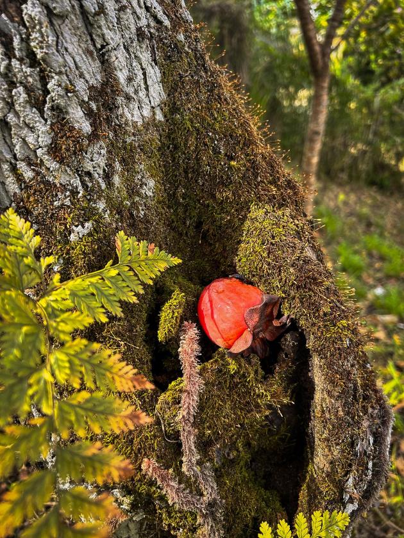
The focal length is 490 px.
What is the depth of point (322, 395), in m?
0.995
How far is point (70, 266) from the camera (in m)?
0.957
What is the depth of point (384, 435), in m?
1.021
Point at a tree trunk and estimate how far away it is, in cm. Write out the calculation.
Position in the image: (315, 136)
Opposite edges: (308, 214), (324, 70)
Size in the image = √((324 - 308)² + (214 - 70)²) = 145 px
Physical size ≈ 60.0 cm
Distance from the camera = focal length × physical size / size in the image = 490 × 60.0 / 145 = 202.8 cm
